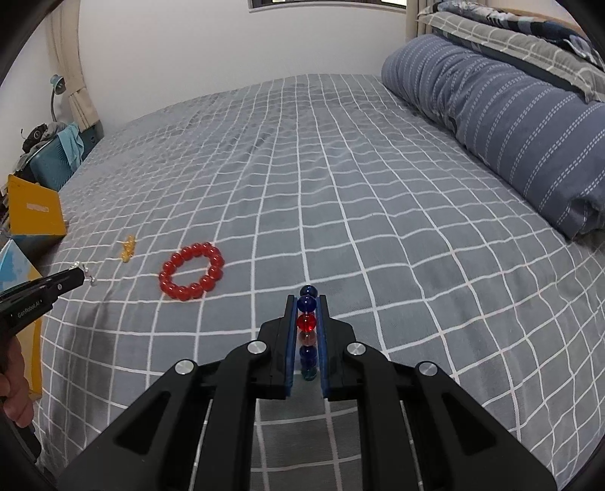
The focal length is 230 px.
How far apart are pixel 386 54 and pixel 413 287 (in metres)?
1.097

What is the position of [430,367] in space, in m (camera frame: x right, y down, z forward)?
(0.038, 0.038, 0.059)

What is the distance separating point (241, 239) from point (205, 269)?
52 millimetres

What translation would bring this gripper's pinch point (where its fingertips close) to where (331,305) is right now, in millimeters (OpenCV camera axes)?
(17, 12, 56)

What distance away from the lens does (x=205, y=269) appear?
8.69 inches

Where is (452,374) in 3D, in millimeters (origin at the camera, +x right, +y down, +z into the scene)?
(108, 97, 131)

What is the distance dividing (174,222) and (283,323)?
0.899 feet

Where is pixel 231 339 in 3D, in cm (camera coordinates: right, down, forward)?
(-6.2, 7.5, 16.7)

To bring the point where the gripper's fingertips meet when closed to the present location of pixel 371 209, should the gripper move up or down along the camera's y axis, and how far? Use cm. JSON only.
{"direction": "up", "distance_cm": 7.9}

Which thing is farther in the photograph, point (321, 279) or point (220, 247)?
point (220, 247)

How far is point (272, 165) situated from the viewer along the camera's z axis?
1.262ft

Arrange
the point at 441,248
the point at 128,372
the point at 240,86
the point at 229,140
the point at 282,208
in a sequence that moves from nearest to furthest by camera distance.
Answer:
the point at 128,372 < the point at 441,248 < the point at 282,208 < the point at 229,140 < the point at 240,86

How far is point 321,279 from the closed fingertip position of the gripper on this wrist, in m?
0.074

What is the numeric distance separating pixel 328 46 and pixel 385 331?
109.5 centimetres

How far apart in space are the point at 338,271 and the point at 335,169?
20.4cm

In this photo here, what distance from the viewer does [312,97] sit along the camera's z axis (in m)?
0.693

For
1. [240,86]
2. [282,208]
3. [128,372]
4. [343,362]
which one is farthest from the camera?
[240,86]

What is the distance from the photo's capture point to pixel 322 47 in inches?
28.90

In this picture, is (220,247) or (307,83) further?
(307,83)

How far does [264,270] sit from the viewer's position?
21.4 cm

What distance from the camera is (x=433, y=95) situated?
1.465 feet

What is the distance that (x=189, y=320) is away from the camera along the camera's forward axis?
17.8cm

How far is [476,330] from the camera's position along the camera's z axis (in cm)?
14.8

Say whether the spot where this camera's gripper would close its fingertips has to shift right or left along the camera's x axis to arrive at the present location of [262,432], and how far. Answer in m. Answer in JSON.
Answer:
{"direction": "left", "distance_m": 0.033}

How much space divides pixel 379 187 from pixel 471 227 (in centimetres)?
13.4

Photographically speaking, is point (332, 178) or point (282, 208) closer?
point (282, 208)

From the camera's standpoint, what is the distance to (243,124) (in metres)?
0.590
